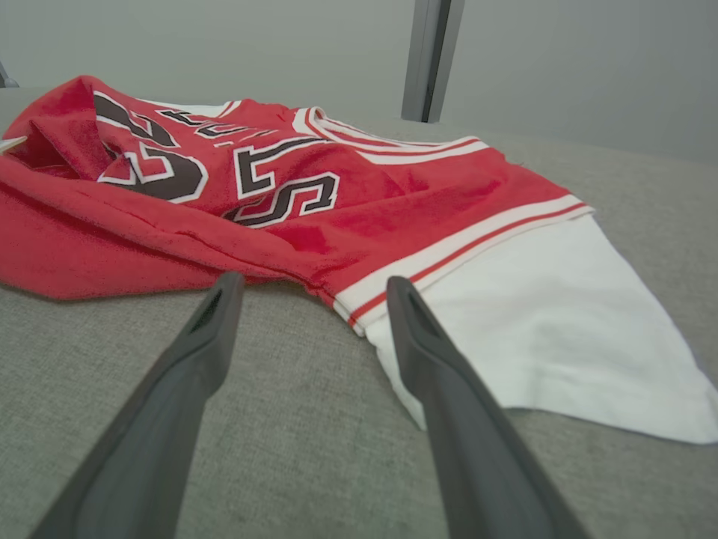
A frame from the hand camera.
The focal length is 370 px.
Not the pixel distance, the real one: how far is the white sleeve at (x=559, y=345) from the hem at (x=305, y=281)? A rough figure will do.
11 cm
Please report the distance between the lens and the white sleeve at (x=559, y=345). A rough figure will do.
15 cm
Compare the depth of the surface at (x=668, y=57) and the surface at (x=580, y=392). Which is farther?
the surface at (x=668, y=57)
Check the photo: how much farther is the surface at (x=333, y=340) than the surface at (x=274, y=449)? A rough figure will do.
3 cm
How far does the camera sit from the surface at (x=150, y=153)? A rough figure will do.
17 cm
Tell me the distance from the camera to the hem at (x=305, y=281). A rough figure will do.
16 cm
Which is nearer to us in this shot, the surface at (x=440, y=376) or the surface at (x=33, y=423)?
the surface at (x=440, y=376)
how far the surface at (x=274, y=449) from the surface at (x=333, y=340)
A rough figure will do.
5 cm
